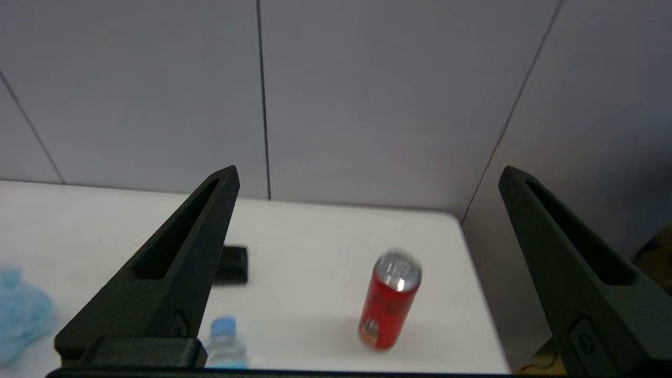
1. Camera-to-spot at (370, 268) range? No need to be exact.
About 537 mm.
2. Find the depth of the spot at (226, 157). No need to be exact.
About 582 mm.
3. Any idea how far the spot at (370, 268) is from the spot at (226, 157)? No need to be exact.
About 303 mm.
